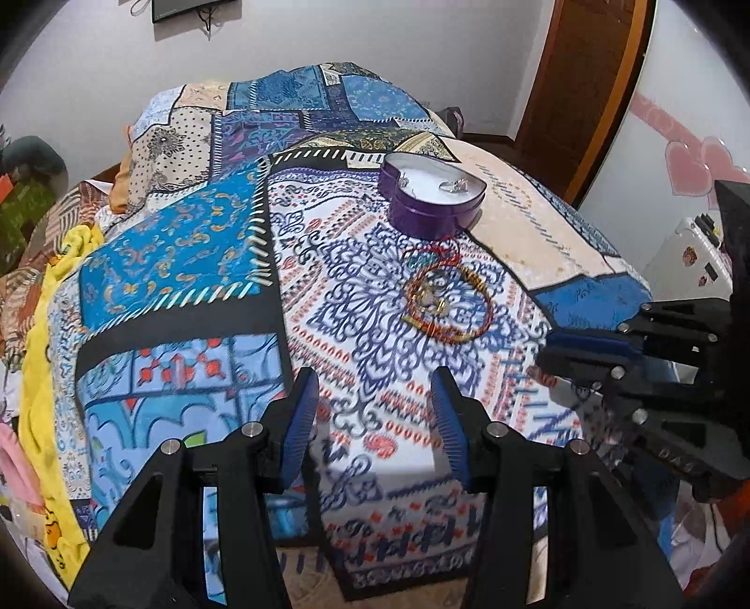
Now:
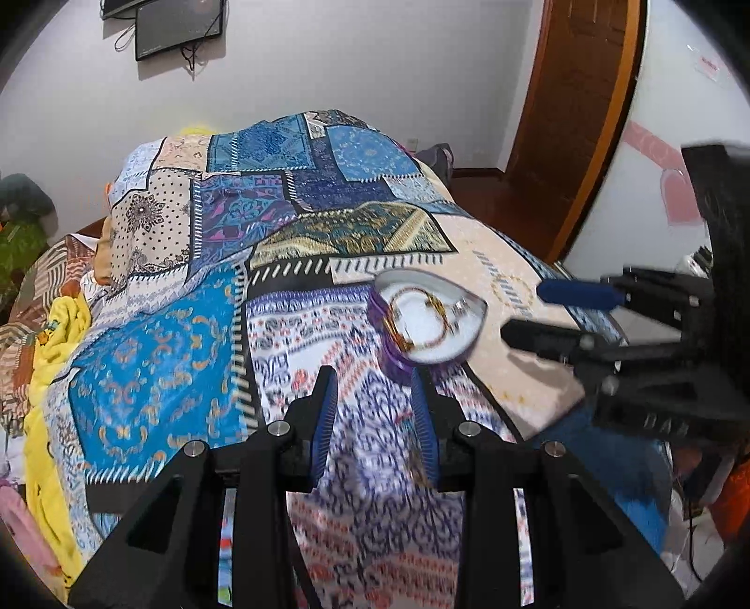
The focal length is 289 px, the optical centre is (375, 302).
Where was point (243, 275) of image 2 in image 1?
[265, 165]
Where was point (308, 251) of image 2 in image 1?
[326, 144]
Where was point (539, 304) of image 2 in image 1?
[537, 208]
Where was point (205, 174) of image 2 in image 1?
[225, 111]
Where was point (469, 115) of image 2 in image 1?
[481, 82]
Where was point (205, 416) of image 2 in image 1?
[218, 260]
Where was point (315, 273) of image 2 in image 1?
[332, 158]
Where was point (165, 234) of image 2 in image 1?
[185, 160]
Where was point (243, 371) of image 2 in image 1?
[260, 222]
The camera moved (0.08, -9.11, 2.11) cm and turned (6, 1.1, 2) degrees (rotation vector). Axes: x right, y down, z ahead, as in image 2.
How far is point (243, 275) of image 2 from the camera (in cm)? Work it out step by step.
Same point in image 1: (265, 165)
Lens distortion: too large to triangulate
Estimated depth ≈ 26.9 cm
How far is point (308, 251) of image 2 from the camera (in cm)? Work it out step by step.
Same point in image 1: (326, 144)
Lens distortion: too large to triangulate
Estimated depth ≈ 27.4 cm
